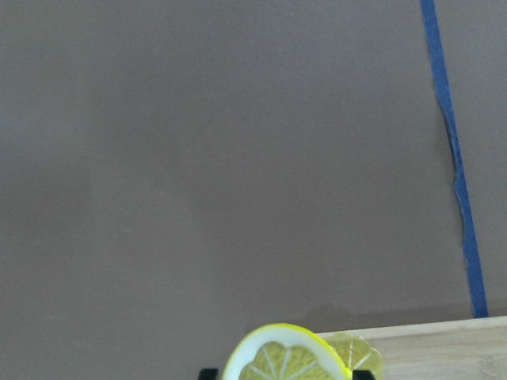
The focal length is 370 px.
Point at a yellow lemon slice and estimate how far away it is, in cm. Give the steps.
Pixel: (279, 351)
Edges: (233, 351), (335, 351)
Span in pixels = 335 - 233 = 102 px
Actual span: about 4.2 cm
Distance from the camera = focal length * actual span / span in pixels = 370 * 4.2 / 102 = 15.2 cm
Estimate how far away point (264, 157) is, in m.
0.284
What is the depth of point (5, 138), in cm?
31.1
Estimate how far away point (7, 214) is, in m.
0.307
